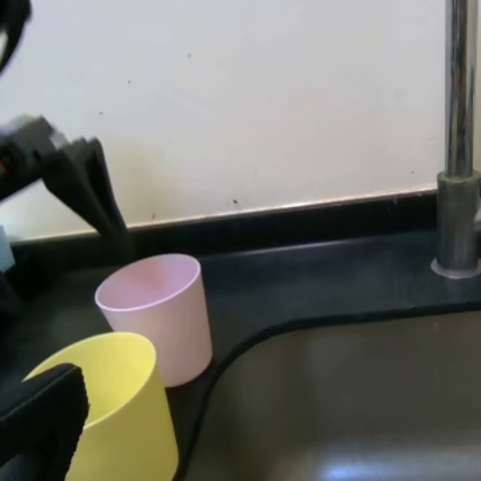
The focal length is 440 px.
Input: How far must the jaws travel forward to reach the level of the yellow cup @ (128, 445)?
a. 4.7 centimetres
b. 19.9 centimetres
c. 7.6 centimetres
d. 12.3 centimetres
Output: c
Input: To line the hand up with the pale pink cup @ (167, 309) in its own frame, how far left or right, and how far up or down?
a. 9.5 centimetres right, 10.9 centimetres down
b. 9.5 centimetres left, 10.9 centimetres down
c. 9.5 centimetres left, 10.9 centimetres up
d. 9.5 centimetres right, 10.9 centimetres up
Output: b
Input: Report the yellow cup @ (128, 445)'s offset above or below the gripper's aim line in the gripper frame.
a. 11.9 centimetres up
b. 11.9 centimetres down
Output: b
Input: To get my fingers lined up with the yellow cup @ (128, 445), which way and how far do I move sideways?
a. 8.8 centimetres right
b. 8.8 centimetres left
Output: b
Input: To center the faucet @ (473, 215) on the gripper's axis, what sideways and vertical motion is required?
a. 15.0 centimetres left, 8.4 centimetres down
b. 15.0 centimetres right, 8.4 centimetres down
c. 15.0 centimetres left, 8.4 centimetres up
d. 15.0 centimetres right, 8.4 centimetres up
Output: b
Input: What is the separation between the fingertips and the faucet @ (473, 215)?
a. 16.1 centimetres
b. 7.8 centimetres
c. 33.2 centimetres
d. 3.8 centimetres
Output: c
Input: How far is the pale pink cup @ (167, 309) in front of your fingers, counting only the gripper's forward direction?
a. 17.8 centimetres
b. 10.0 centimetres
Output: a
